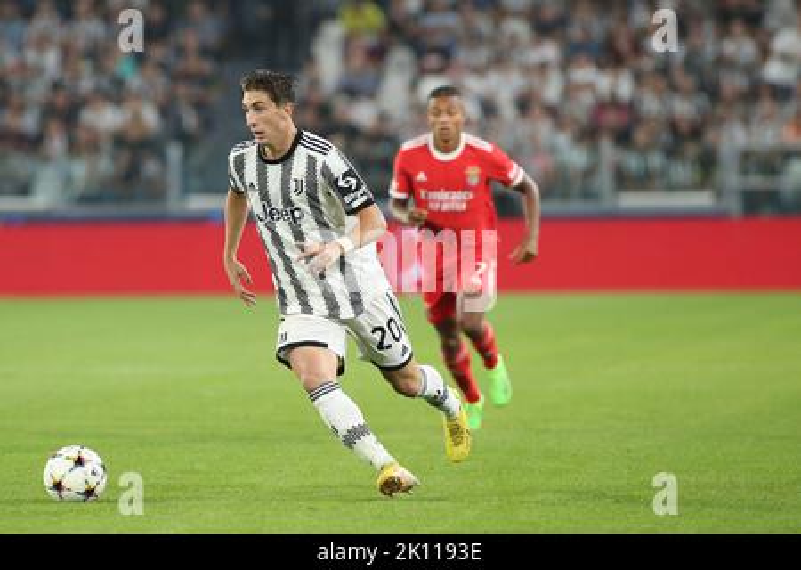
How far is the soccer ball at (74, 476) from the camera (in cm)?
1668.7
